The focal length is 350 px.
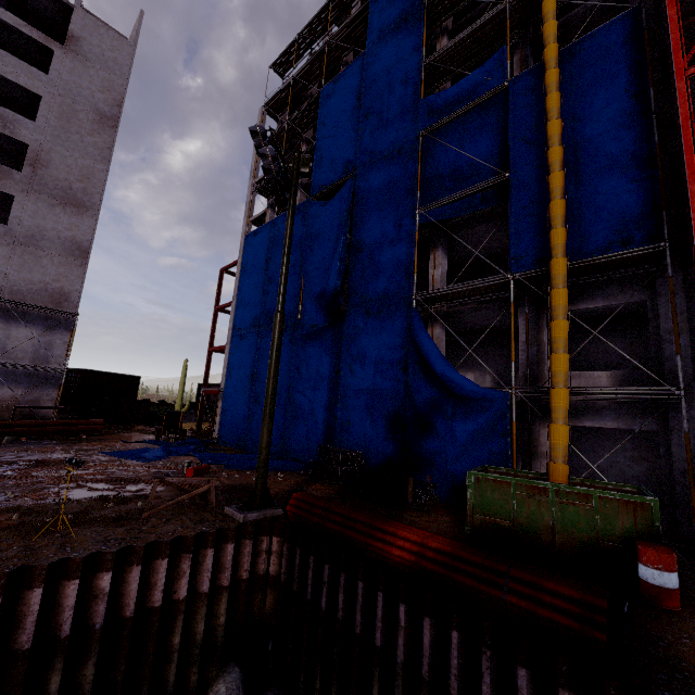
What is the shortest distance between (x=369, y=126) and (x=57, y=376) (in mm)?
26517

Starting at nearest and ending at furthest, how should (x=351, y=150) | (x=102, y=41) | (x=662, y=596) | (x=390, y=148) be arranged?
(x=662, y=596) < (x=390, y=148) < (x=351, y=150) < (x=102, y=41)

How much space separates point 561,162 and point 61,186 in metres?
32.0

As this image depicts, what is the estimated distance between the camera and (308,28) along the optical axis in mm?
27141

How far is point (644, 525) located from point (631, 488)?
5.74 ft

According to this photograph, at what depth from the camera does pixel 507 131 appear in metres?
13.7

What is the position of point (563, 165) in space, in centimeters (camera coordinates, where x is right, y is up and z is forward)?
(697, 588, 1124)

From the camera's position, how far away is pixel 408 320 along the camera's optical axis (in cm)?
1477

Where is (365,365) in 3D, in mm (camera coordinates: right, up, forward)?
(827, -827, 16031)

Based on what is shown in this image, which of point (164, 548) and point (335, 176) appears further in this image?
point (335, 176)

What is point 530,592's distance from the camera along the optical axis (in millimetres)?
5066

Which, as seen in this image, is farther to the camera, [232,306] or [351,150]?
[232,306]

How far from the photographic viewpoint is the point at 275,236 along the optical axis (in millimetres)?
24062

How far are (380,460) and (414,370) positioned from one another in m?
4.02

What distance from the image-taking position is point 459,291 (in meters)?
14.1

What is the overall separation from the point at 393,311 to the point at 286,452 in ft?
31.9

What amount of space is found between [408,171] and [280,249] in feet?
33.5

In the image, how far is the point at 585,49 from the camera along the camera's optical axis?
460 inches

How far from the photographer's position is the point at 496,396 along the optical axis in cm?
1152

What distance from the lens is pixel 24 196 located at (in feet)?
78.9

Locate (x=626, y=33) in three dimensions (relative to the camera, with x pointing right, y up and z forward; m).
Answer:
(8.75, 9.88, 10.92)

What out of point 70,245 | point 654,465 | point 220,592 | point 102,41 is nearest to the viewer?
point 220,592

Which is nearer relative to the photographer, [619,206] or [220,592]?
[220,592]
